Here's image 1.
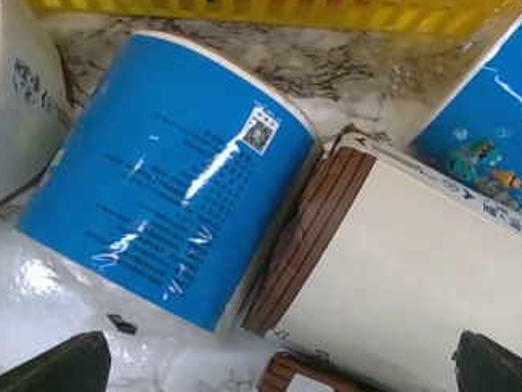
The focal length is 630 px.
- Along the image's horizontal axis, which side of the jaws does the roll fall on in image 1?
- right
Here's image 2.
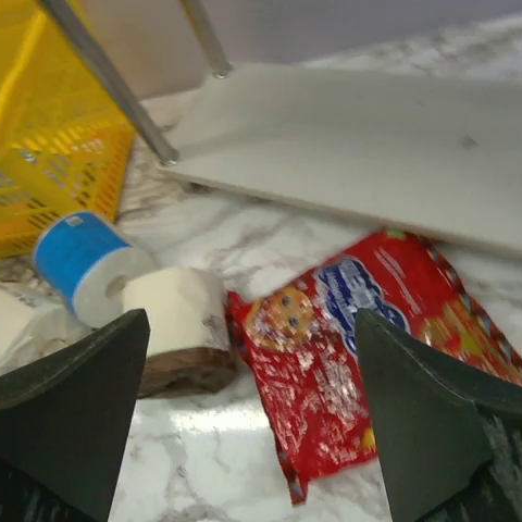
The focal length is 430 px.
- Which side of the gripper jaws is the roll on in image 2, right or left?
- left
